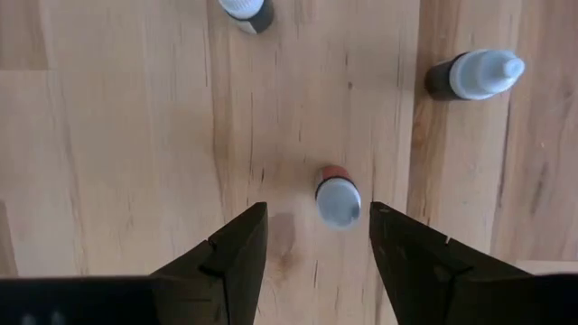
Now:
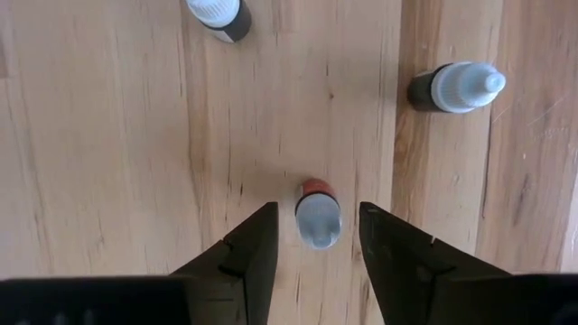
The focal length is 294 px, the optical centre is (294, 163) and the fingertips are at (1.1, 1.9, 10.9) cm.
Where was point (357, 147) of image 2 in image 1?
[375, 135]
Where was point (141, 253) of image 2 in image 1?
[167, 235]
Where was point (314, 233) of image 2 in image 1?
[334, 215]
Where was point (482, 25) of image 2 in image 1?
[502, 13]
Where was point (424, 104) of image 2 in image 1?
[442, 92]
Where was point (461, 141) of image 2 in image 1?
[478, 129]
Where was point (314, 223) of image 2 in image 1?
[334, 205]
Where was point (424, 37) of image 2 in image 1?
[443, 26]
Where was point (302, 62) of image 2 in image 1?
[323, 52]
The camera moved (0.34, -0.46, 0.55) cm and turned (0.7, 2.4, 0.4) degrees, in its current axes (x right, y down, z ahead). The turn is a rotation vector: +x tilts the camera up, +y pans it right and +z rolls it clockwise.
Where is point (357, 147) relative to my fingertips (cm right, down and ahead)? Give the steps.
Same point in image 1: (375, 135)
Lens distortion: small
With the camera's turn undone = (375, 135) rotated by (-0.7, -2.4, -0.4) degrees = (362, 138)
Parallax in y = 138 − 147 = -9 px, too small to triangulate
Depth by eye ≈ 13.9 cm
Right of the camera = (x − centre x) × depth / focal length = (357 − 294) × 13.9 / 294 = 3.0 cm
Down from the camera = (y − centre y) × depth / focal length = (147 − 163) × 13.9 / 294 = -0.8 cm
From the fingertips = (right, down, depth) − fingertips = (3.0, -0.8, 13.9) − (1.1, 1.9, 10.9) = (1.9, -2.7, 3.0) cm
Between the fingers? no
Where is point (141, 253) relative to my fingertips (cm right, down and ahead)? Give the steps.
Same point in image 1: (167, 235)
Lens distortion: small
With the camera's turn undone = (167, 235) rotated by (-0.7, -2.4, -0.4) degrees = (152, 241)
Parallax in y = 241 − 253 = -12 px
Pixels from centre = 241 − 163 = 78 px
Depth = (focal length × move down − pixels from centre × move ahead) / parallax = (294 × (-0.46) − 78 × 0.55) / (-12) = (-135.24 − 42.9) / (-12) = -178.14 / (-12) = 14.8 cm
Right of the camera = (x − centre x) × depth / focal length = (141 − 294) × 14.8 / 294 = -7.7 cm
Down from the camera = (y − centre y) × depth / focal length = (253 − 163) × 14.8 / 294 = 4.5 cm
From the fingertips = (right, down, depth) − fingertips = (-7.7, 4.5, 14.8) − (1.1, 1.9, 10.9) = (-8.8, 2.6, 3.9) cm
Between the fingers? no
